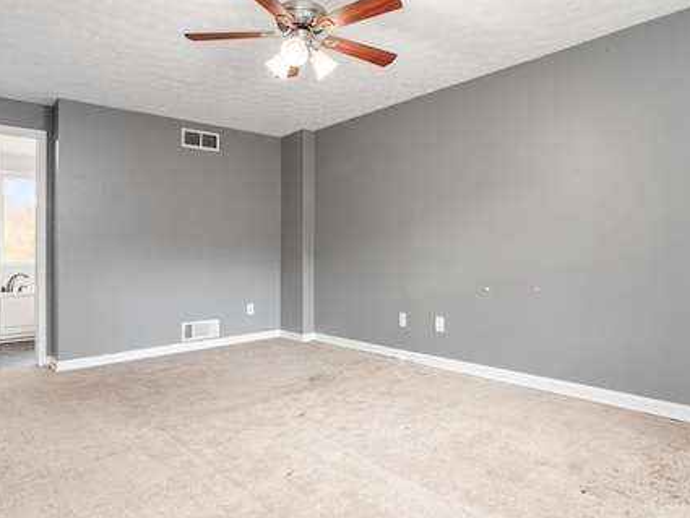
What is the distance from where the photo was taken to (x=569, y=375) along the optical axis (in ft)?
10.8

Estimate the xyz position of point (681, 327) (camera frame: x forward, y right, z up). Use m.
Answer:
(2.77, 2.03, -0.42)

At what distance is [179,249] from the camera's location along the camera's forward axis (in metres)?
5.03

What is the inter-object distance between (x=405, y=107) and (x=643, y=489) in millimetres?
3568

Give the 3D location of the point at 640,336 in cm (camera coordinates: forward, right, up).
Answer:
(294, 189, -50)

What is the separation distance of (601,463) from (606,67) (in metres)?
2.49

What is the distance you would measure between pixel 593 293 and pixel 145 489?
2.91m

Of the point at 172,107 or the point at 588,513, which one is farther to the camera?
the point at 172,107

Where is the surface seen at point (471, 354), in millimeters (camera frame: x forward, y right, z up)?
(3910, 1072, -812)

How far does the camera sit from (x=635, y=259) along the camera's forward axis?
297 centimetres

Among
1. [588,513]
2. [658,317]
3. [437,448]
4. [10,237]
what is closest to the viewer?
[588,513]

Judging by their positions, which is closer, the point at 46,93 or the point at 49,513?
the point at 49,513

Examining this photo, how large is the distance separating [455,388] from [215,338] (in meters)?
2.86

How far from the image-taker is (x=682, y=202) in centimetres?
277

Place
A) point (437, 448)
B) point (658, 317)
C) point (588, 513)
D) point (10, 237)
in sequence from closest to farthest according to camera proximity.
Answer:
point (588, 513), point (437, 448), point (658, 317), point (10, 237)

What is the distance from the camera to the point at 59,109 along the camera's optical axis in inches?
170

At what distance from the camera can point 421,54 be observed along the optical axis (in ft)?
11.2

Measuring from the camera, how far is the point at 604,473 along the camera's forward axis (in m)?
2.13

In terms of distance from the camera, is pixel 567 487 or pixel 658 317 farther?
pixel 658 317

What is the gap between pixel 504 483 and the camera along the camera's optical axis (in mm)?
2056

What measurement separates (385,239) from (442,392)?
69.1 inches

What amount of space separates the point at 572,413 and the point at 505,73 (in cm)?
255

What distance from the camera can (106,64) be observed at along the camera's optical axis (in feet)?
11.7
